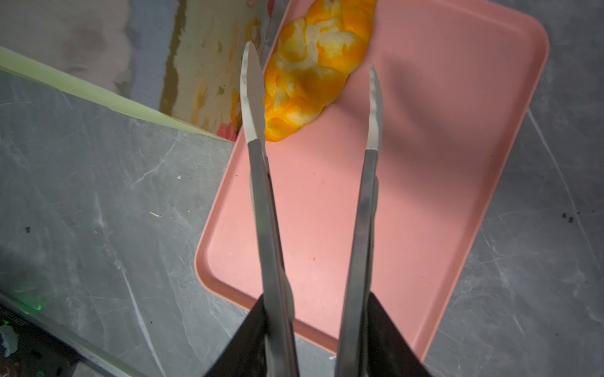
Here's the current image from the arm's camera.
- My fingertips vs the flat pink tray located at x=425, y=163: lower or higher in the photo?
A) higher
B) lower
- B) lower
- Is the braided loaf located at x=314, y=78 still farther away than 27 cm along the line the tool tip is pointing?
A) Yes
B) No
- B) No
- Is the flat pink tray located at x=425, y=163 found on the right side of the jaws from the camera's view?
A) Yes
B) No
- A) Yes
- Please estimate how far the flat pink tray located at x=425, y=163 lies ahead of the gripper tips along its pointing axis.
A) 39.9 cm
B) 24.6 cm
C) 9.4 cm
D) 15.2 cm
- D) 15.2 cm
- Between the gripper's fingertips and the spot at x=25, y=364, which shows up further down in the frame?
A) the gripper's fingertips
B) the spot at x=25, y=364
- B) the spot at x=25, y=364
